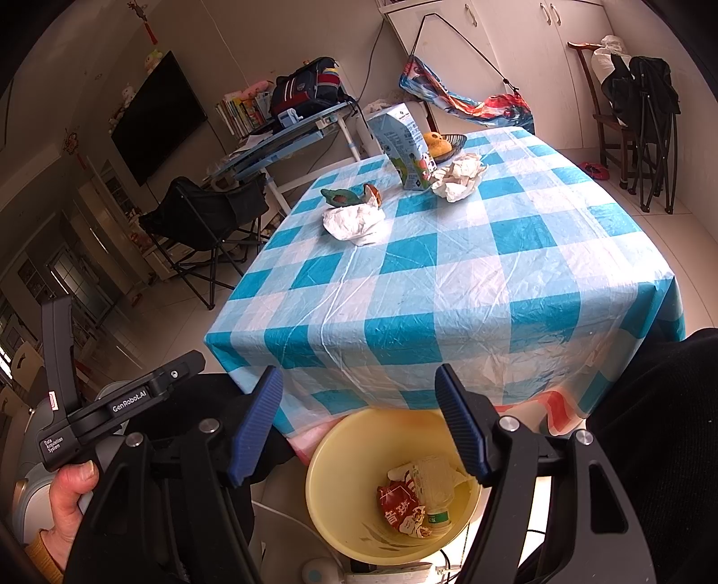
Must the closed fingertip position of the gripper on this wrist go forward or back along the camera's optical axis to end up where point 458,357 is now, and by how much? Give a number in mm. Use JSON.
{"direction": "forward", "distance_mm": 76}

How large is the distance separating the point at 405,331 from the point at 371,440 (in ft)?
0.845

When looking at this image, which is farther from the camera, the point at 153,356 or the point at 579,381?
the point at 153,356

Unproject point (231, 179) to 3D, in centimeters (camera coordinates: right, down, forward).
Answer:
(-80.3, -76.5, 148.4)

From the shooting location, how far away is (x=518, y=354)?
0.620 ft

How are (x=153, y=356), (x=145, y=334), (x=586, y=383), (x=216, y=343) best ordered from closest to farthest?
(x=586, y=383) < (x=216, y=343) < (x=153, y=356) < (x=145, y=334)

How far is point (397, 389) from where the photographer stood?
26.8 centimetres

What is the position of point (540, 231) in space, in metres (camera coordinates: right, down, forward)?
(0.161, -0.062, 0.201)

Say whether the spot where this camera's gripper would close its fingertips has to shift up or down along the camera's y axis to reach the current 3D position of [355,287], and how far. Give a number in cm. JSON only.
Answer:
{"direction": "up", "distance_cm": 4.9}

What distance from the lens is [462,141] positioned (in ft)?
1.328

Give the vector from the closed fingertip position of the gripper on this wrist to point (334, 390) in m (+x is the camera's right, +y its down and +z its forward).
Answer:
(-0.029, 0.065, 0.177)

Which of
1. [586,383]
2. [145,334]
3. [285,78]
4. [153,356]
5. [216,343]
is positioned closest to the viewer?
[586,383]

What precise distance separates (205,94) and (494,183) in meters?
2.010

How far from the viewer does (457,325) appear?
0.183 meters

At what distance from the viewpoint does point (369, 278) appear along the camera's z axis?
0.254 meters

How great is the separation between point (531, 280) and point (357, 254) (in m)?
0.181

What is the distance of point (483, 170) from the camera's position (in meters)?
0.259

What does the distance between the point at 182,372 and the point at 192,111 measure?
6.848 feet

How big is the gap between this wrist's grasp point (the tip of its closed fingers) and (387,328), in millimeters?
80

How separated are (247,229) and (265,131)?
2.010 feet

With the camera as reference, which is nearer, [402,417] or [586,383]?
[586,383]

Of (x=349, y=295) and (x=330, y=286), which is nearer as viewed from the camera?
(x=349, y=295)

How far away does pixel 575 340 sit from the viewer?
16.6cm

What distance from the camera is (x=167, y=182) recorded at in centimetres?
187.1

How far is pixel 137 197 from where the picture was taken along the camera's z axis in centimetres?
205.7

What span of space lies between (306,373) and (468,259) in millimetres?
195

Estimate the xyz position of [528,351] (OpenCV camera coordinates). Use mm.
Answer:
(133, 39, 185)
